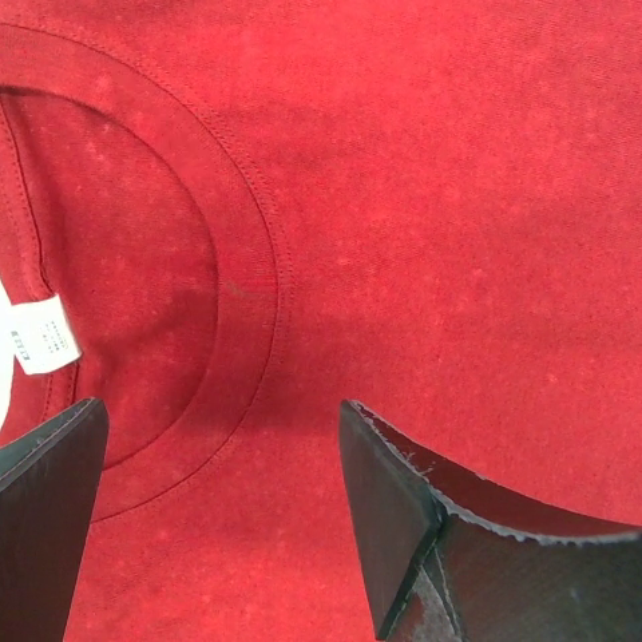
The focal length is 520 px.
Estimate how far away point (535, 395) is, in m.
0.181
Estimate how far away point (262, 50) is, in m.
0.164
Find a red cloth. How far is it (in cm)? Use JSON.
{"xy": [286, 207], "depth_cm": 17.4}
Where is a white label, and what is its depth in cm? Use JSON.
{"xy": [43, 340], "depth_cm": 18.3}
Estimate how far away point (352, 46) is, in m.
0.162
